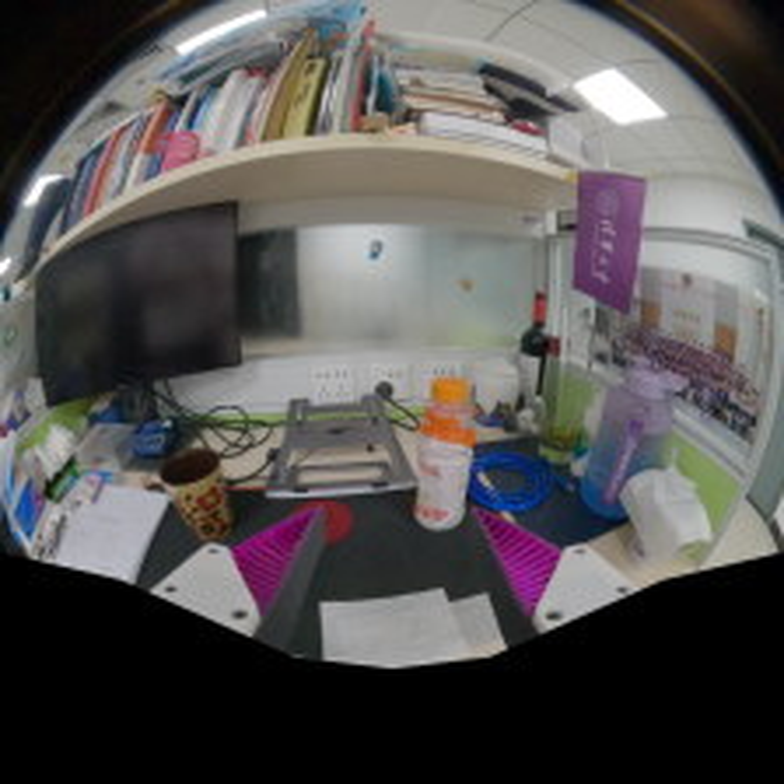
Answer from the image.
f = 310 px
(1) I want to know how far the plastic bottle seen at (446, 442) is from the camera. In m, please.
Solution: 0.300 meters.
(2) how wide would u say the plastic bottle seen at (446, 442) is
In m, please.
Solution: 0.055 meters.
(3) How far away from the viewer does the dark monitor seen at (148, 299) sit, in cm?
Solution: 39.7 centimeters.
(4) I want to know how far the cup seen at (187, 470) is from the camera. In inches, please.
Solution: 13.0 inches.
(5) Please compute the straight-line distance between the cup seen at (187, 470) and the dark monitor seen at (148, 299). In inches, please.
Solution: 12.9 inches.
